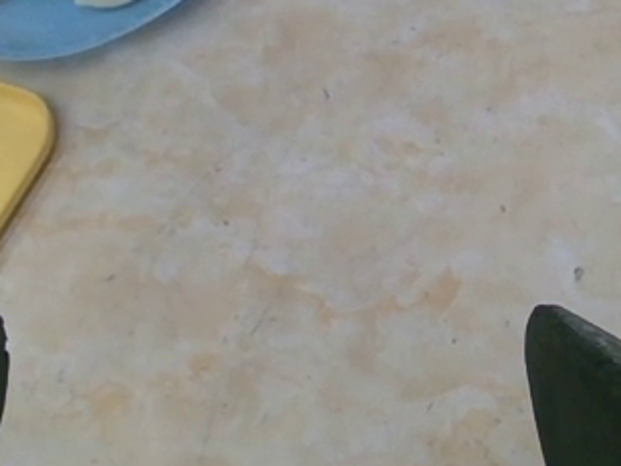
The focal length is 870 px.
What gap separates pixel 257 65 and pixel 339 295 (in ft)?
0.477

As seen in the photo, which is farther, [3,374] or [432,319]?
[432,319]

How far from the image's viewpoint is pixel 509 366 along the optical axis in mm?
360

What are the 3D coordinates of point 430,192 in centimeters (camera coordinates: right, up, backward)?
(5.5, 1.9, -40.5)

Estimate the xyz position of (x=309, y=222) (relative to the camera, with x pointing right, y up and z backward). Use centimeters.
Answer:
(-0.1, 0.5, -41.5)

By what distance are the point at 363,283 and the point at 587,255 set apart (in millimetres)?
97

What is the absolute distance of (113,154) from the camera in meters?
0.467

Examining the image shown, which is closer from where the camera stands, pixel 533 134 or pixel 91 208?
pixel 533 134

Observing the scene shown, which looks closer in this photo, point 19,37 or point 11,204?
point 11,204

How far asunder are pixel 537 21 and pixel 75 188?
0.254 m

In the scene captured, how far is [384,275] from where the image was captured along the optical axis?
0.393 m

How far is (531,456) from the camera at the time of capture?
1.121ft

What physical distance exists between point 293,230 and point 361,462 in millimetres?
114

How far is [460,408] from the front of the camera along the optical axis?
0.357 metres

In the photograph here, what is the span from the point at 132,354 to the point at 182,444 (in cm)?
5.3

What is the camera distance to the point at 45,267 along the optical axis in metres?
0.447

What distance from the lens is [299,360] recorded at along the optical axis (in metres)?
0.386

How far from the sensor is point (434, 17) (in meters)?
0.450

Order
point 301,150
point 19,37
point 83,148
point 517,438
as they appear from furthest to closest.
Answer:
point 19,37
point 83,148
point 301,150
point 517,438

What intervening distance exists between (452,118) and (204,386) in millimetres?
172

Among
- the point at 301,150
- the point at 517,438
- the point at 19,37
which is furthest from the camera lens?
the point at 19,37

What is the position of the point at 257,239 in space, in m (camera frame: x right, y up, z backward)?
(-0.026, -0.003, -0.419)

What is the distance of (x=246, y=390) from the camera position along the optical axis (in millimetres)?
386
